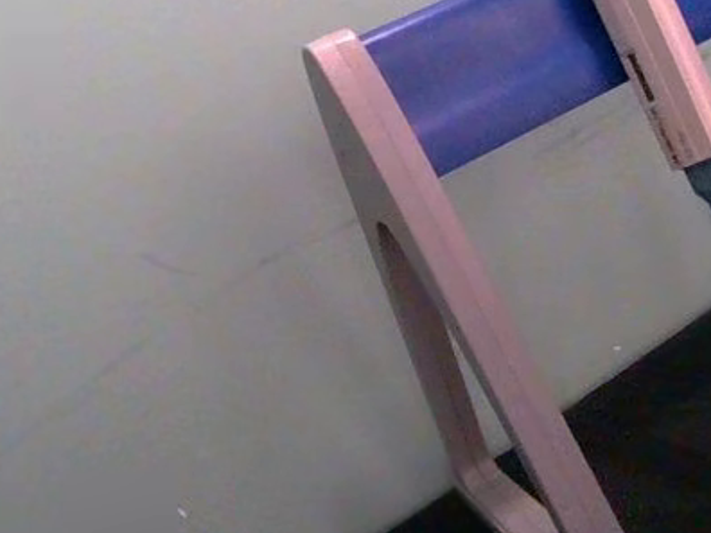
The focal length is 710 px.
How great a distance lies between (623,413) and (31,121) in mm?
320

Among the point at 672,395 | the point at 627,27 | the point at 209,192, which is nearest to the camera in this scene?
the point at 627,27

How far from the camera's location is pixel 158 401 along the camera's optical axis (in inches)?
15.59

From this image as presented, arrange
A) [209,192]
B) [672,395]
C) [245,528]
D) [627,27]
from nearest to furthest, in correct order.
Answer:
[627,27] < [672,395] < [209,192] < [245,528]

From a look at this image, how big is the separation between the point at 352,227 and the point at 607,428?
168 mm

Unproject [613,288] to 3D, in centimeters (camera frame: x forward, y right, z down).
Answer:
(44.3, 16.5, 1.4)

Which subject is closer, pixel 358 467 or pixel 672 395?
pixel 672 395

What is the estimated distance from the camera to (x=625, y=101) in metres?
0.418

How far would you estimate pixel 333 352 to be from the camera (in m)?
0.413

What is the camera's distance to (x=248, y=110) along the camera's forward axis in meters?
0.366

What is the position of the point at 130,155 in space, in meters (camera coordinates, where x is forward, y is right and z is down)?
(0.358, -0.112, -0.056)

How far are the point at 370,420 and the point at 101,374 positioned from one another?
0.152 meters

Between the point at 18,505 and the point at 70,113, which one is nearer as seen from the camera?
the point at 70,113

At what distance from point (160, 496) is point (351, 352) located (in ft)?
0.425

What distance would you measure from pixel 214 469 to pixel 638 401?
23.3 centimetres

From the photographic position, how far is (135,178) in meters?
0.362

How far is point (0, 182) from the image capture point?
1.141 feet

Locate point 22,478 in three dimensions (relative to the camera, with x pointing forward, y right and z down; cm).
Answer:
(38.9, -17.1, 10.8)

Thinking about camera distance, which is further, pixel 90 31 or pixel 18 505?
pixel 18 505

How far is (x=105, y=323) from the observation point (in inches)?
14.88

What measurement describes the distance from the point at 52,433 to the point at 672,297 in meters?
0.376

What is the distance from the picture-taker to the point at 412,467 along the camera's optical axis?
17.56 inches

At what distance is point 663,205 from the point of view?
0.440 meters
